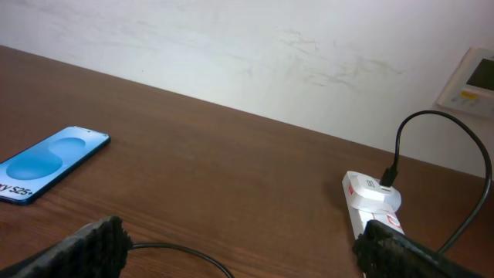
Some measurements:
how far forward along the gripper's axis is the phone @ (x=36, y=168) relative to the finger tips about 193 mm
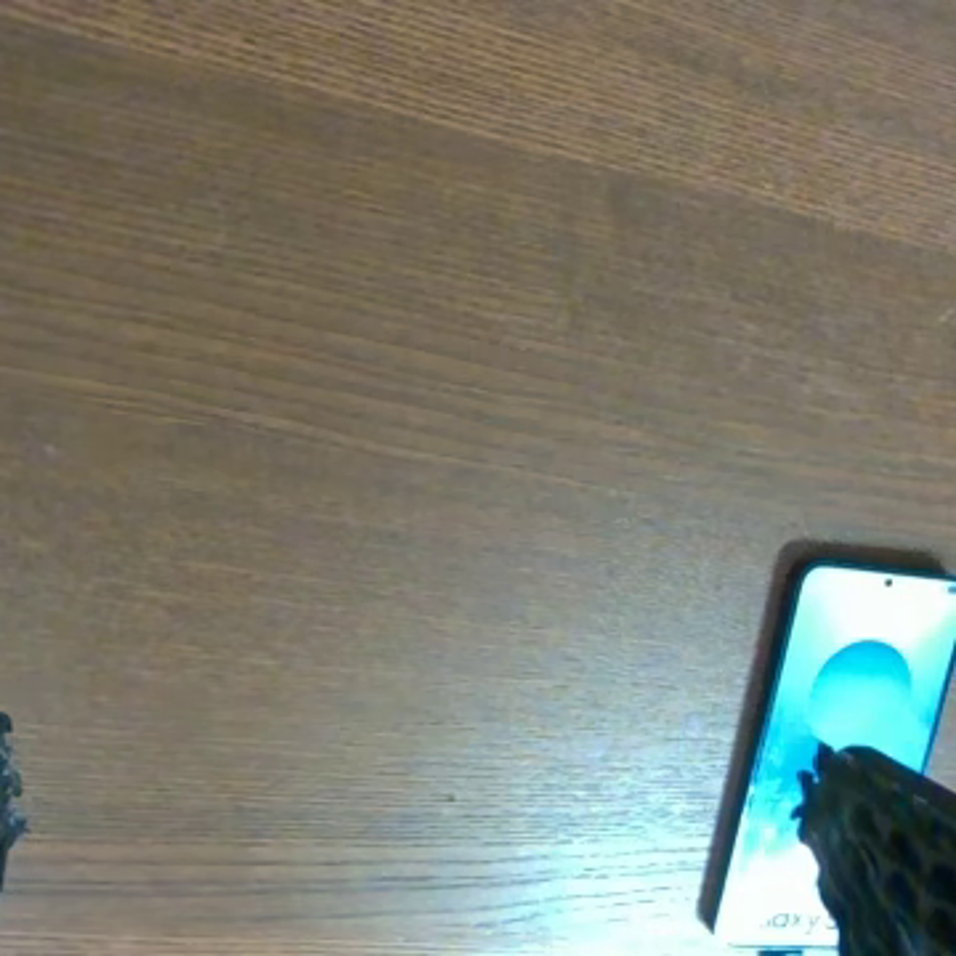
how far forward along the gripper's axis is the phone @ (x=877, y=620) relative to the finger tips about 195 mm
